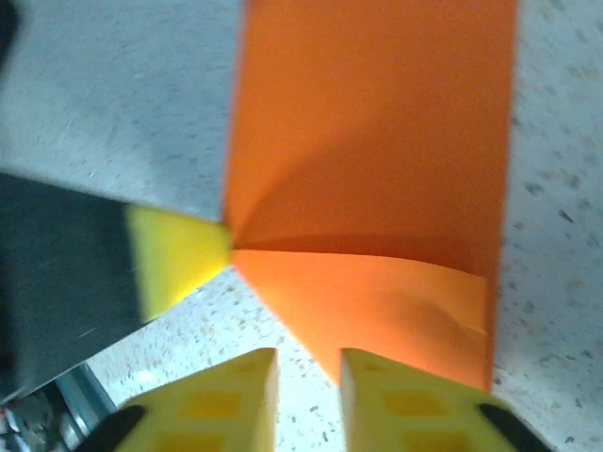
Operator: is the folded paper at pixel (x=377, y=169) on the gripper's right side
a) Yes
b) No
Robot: a) Yes
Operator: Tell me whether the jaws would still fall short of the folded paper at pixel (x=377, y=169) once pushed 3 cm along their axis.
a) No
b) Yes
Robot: b) Yes
